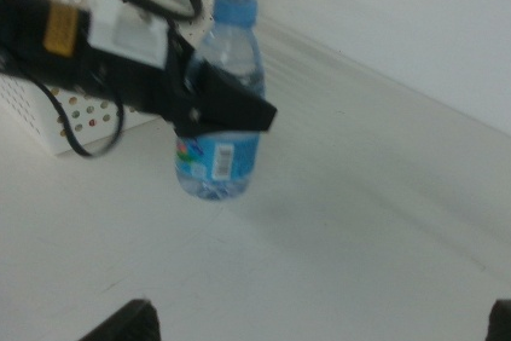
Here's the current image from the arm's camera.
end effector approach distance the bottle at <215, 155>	0.28 meters
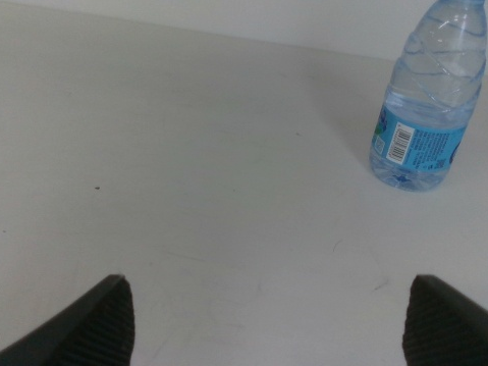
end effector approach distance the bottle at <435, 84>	0.23 meters
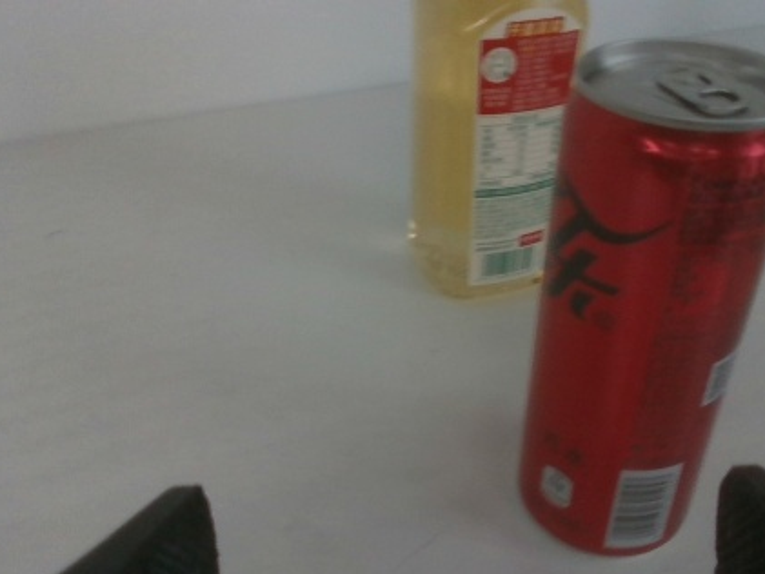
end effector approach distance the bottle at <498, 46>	0.22 meters
